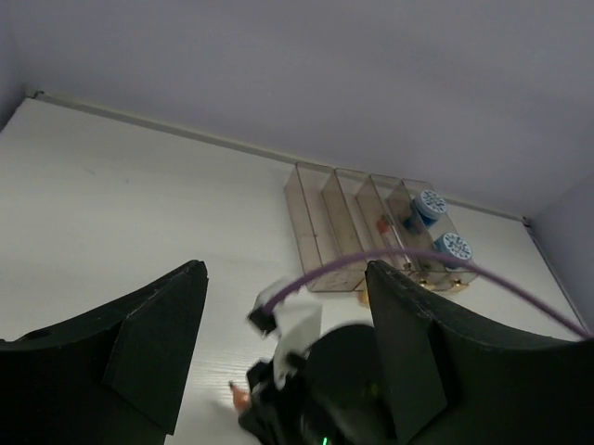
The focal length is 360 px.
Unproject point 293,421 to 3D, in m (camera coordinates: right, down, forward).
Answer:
(-0.005, 0.157, 0.293)

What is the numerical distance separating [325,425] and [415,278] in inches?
14.38

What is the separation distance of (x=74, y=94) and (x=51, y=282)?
0.374 m

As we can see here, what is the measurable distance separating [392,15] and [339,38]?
3.42 inches

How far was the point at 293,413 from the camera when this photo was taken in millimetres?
292

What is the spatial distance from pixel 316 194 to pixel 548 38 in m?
0.471

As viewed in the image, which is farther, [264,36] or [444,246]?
[444,246]

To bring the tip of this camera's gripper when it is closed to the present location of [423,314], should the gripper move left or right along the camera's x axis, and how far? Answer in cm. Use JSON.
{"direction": "right", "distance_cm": 3.6}

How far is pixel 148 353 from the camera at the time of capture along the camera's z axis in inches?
3.74

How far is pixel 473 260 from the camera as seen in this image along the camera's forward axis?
75.9 centimetres

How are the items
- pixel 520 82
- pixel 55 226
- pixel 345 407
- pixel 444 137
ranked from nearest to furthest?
pixel 345 407, pixel 55 226, pixel 520 82, pixel 444 137

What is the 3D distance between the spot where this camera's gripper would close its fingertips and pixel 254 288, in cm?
38.2

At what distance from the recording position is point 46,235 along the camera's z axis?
456mm

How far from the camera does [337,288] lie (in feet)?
1.867

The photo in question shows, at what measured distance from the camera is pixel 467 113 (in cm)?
71.0

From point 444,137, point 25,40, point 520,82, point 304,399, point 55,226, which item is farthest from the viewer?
point 444,137

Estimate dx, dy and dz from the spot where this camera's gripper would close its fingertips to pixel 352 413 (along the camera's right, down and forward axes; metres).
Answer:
(0.037, 0.094, 0.066)

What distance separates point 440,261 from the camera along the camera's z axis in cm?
63.5

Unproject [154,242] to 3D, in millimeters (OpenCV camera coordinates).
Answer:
(-203, 20, 506)

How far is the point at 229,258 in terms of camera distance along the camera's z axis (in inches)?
21.15

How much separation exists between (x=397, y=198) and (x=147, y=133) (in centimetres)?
49.2

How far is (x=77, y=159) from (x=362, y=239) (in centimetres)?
48.3

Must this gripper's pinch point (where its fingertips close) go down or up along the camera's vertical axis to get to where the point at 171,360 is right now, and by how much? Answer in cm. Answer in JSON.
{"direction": "down", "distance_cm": 2.5}

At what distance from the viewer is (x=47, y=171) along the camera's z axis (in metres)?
0.511

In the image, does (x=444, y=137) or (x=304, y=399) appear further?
(x=444, y=137)

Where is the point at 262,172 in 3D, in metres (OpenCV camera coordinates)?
(-0.070, -0.102, 0.677)
